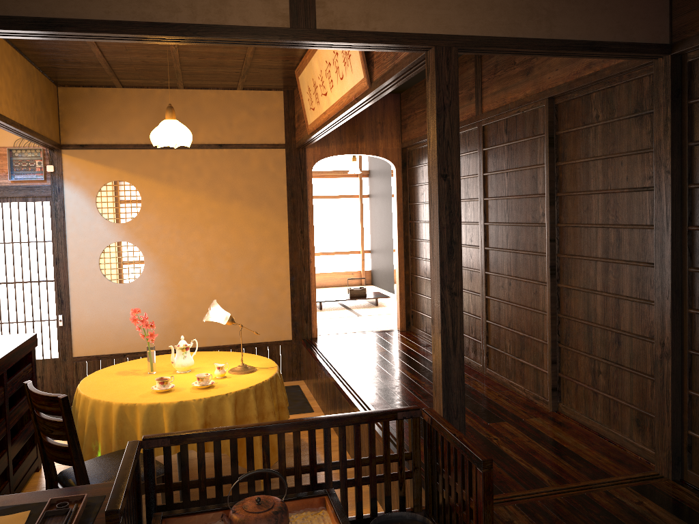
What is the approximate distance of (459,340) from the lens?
2594mm

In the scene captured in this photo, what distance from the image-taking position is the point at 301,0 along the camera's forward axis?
7.79 feet

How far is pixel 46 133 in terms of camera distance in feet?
17.2

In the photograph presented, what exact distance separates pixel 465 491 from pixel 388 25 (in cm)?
182

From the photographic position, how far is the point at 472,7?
255cm

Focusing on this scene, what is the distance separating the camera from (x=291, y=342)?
636cm

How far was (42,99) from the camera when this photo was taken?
518 cm

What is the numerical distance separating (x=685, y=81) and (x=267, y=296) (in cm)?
444

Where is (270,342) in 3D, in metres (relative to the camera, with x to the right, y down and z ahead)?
(-0.82, 1.03, 6.31)

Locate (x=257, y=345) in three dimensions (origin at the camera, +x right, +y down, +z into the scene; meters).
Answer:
(-0.96, 1.05, 6.28)

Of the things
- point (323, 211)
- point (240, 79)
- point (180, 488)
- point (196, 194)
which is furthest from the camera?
point (323, 211)

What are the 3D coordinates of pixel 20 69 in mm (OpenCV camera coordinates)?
(-2486, -1326, 4577)

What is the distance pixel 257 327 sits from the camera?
6278 mm

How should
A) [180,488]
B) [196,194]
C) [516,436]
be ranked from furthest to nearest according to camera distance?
[196,194] > [516,436] > [180,488]

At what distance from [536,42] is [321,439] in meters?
3.35

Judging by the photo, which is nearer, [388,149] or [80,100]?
[80,100]

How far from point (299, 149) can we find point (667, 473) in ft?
14.7

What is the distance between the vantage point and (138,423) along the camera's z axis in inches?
137

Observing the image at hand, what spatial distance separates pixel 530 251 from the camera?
4.09 meters

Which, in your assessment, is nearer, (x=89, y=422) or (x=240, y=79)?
(x=89, y=422)

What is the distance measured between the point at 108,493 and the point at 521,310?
9.74 ft

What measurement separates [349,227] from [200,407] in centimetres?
1175

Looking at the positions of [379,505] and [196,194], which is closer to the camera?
[379,505]
